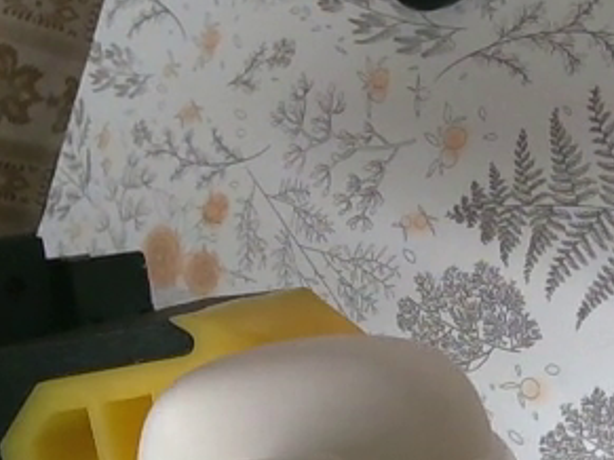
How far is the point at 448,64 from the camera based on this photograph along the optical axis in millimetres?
396

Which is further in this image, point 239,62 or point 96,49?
point 96,49

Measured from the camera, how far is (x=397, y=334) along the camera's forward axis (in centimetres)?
40.2

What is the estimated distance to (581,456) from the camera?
1.094 feet

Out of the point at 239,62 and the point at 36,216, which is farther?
the point at 36,216

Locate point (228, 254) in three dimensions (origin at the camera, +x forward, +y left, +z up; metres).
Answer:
(0.487, 0.044, -0.014)

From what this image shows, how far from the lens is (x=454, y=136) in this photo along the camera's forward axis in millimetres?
390

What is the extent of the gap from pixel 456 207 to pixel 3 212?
43.6 centimetres

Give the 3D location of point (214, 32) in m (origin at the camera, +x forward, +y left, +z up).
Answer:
(0.515, 0.056, 0.122)

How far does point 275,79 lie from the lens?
47.5 cm

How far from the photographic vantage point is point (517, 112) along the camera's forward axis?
36.8 centimetres

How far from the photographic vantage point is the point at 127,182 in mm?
561

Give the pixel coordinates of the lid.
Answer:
(317,420)

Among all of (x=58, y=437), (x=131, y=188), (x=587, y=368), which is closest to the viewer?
(x=58, y=437)

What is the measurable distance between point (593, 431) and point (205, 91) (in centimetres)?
30.8

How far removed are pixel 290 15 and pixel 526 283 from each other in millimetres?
214

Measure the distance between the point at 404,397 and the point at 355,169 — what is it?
0.315 meters

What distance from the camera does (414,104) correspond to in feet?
1.338
